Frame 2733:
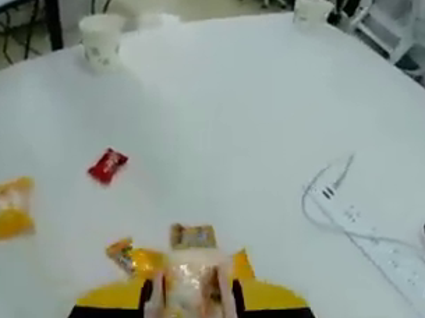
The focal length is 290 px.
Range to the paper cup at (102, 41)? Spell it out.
forty-one centimetres
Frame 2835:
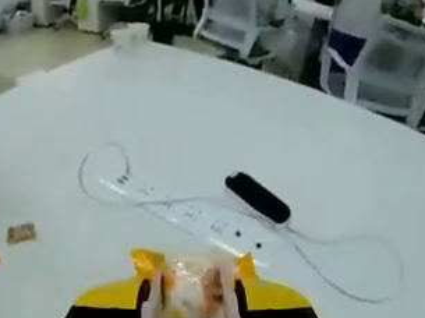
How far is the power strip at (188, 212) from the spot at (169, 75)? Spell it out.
forty-eight centimetres
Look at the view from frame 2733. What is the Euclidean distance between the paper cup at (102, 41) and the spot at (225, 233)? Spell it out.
thirty-four centimetres
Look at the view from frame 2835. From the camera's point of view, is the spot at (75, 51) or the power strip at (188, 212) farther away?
the spot at (75, 51)
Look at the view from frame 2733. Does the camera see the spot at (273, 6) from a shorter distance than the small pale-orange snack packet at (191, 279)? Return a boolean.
false
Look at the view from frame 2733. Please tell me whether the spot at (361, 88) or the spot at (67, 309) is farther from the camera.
the spot at (361, 88)
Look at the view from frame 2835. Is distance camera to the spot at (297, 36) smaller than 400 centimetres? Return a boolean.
true
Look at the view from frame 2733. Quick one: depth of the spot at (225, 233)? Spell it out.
thirty centimetres
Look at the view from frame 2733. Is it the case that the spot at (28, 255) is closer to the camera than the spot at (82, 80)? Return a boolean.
true
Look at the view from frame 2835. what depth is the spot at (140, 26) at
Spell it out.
eighty-nine centimetres
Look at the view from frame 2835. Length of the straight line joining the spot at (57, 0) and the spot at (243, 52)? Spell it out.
three hundred thirty-nine centimetres
